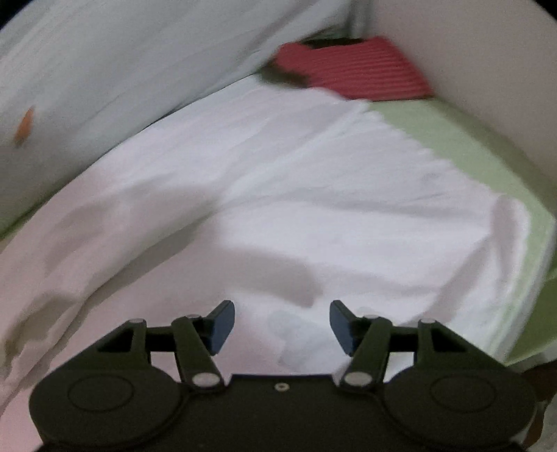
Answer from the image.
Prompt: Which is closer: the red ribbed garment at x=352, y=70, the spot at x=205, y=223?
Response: the spot at x=205, y=223

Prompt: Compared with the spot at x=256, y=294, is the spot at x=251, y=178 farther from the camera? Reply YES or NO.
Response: YES

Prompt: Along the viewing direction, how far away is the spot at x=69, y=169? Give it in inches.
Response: about 12.2 in

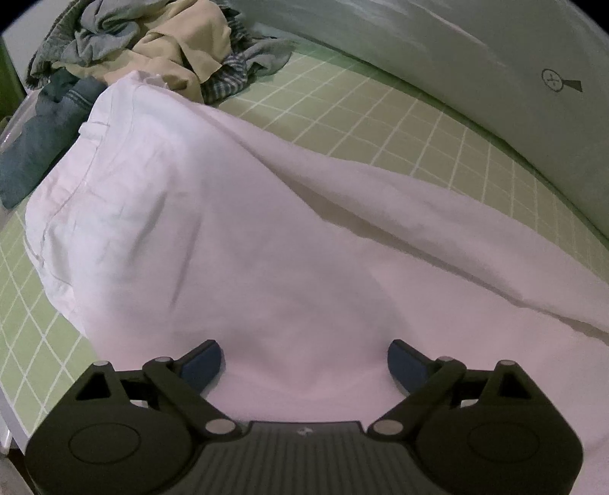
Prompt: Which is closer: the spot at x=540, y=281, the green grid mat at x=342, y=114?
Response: the spot at x=540, y=281

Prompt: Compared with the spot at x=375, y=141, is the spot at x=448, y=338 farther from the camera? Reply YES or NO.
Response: NO

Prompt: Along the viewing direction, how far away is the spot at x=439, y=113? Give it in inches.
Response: about 12.2 in

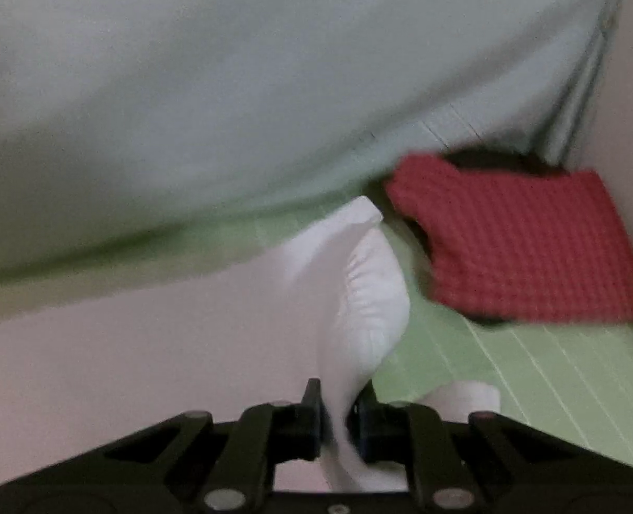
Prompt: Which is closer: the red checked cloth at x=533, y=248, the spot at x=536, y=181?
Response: the red checked cloth at x=533, y=248

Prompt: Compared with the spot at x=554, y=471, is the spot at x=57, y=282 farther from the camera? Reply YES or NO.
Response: YES

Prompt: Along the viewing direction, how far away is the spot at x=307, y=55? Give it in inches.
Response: about 11.5 in

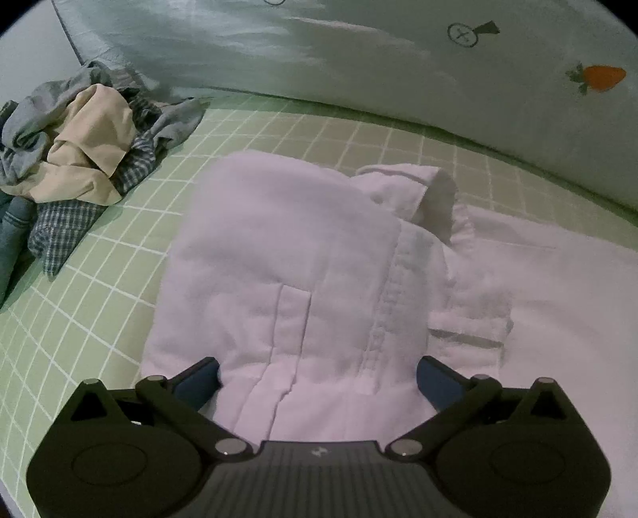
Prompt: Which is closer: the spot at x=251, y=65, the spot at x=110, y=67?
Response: the spot at x=251, y=65

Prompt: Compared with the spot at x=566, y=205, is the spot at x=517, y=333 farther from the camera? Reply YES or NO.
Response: NO

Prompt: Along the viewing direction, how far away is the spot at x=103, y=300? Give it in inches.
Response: about 8.6 in

